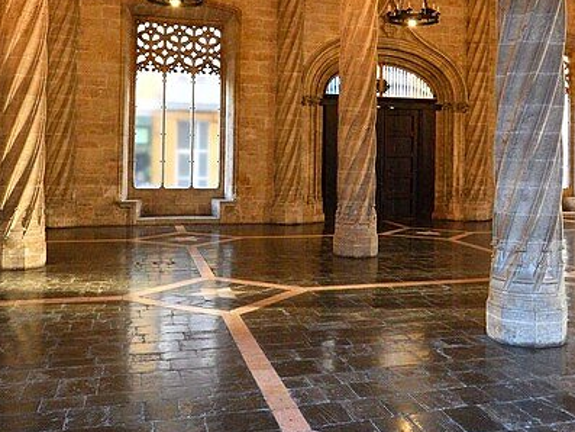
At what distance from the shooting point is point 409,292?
27.8 feet

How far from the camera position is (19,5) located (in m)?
9.44

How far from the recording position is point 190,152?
16637 millimetres

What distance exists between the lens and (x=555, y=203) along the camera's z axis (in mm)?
6170

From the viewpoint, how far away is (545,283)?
612 centimetres

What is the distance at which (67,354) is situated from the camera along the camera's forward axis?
19.3ft

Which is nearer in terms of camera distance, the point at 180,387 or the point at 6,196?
the point at 180,387

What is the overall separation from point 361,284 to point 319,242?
414cm

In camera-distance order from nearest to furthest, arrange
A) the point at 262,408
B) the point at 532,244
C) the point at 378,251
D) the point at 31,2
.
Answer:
the point at 262,408
the point at 532,244
the point at 31,2
the point at 378,251

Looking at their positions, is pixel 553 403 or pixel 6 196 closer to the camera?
pixel 553 403

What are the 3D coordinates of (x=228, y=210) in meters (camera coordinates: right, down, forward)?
(-1.30, -0.19, 16.42)

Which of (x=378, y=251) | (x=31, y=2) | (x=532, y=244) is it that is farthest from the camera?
(x=378, y=251)

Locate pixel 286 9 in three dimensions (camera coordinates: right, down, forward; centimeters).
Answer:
(2, -501, 1629)

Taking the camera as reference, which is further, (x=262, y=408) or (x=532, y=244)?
(x=532, y=244)

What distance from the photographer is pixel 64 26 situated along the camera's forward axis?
14.5m

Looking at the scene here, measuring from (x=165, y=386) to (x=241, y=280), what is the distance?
4.04 metres

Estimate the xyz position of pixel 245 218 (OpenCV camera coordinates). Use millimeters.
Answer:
(-903, -23, 16607)

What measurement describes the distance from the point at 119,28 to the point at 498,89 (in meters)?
11.4

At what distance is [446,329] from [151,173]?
11.1 meters

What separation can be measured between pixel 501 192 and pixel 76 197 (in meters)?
11.1

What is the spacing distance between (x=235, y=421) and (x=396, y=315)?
124 inches

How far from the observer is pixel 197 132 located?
656 inches

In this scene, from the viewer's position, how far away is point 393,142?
17.9 metres
